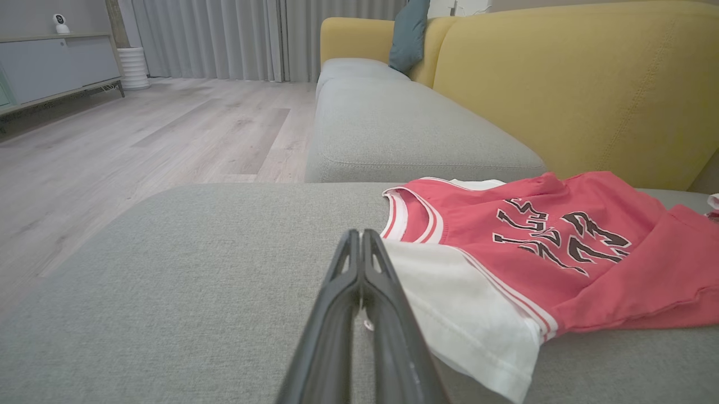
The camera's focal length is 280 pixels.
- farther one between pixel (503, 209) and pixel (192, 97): pixel (192, 97)
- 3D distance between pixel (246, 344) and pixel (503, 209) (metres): 0.28
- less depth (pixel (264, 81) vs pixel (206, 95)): pixel (206, 95)
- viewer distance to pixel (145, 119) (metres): 1.79
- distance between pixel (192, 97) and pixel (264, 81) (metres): 1.02
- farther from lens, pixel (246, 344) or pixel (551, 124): pixel (551, 124)
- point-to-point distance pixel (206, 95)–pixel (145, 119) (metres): 0.81
